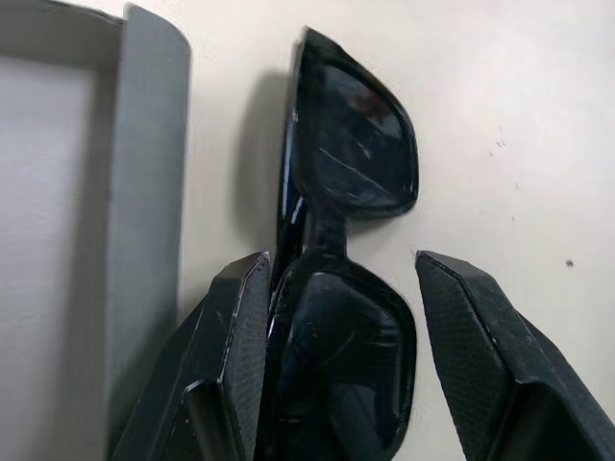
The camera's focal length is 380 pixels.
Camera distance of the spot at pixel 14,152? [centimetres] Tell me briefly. The range from the camera to the spot at pixel 14,152 is 11.0 centimetres.
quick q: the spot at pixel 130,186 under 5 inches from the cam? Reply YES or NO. YES
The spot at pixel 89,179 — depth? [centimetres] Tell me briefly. The camera is separated from the spot at pixel 89,179 by 11.2 centimetres.
